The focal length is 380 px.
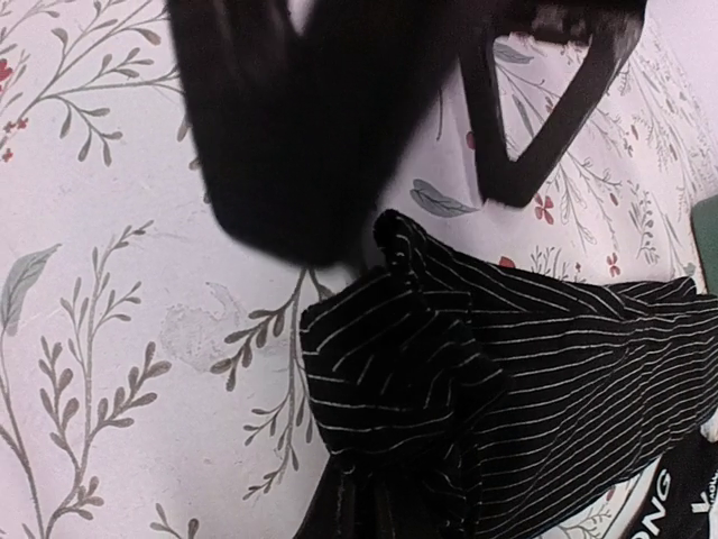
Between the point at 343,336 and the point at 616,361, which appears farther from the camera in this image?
the point at 616,361

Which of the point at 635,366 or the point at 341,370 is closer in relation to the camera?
the point at 341,370

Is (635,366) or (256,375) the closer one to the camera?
(256,375)

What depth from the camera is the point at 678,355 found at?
148mm

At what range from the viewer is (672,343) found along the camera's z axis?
0.482 feet

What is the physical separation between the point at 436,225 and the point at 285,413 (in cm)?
7.5

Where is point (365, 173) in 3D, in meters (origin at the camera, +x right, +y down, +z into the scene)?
(0.001, -0.029, 0.117)

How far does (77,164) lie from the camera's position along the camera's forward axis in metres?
0.09

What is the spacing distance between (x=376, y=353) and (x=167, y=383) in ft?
0.18

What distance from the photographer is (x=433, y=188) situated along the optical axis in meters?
0.13

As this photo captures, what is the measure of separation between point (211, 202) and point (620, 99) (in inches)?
10.48

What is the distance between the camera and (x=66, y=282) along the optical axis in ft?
0.26

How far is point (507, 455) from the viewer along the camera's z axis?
0.339ft

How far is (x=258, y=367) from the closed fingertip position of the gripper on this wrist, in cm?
3.8

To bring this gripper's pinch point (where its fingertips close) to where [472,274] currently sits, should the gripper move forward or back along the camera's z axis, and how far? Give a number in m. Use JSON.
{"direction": "forward", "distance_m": 0.022}

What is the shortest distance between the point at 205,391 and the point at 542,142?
0.377 ft

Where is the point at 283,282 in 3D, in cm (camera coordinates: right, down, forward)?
(-2.1, 0.4, 10.2)

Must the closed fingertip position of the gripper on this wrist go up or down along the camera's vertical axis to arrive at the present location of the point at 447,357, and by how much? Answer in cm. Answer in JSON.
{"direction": "up", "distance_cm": 2.8}

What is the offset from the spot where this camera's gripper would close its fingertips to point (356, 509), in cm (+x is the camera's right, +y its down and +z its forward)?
(-0.2, -0.4, -2.8)

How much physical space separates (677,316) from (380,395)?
0.559ft

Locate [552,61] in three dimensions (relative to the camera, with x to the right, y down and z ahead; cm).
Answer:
(11.0, -11.8, 17.9)

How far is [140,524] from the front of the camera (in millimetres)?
73

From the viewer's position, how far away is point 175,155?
9.7cm

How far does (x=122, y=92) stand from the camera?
0.307 ft
